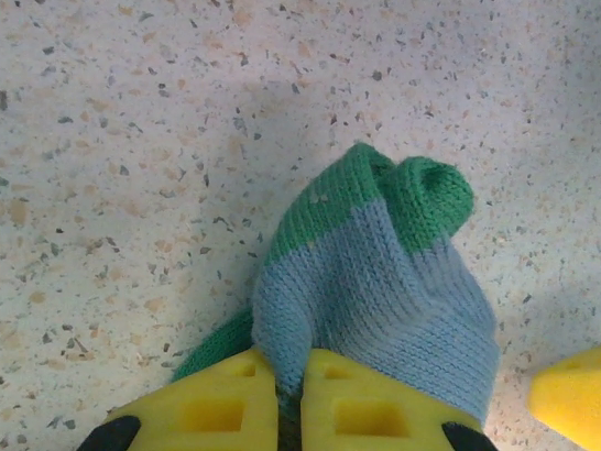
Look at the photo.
**How far is the counter located at [97, 119] from point [547, 220] in m? Tell me briefly.**
It's about 0.175 meters.

**I'd like the distance from the camera to the counter located at [97, 119]. Give it in m. Tell me briefly.**
0.100 meters from the camera.

**What's the depth of point [260, 216] in this frame in m? Tell me briefly.**
Maybe 0.121 meters.

**hey which is further back, point [118, 92] or point [547, 220]
Tell me briefly.**
It's point [547, 220].

**From this vantage point, how far off is point [193, 95] in m? Tell me briefly.**
The depth is 0.110 meters.

**How far does point [18, 164] lie from the point of view of this shot in m? Tell me briefly.**
Roughly 0.092 meters from the viewpoint.

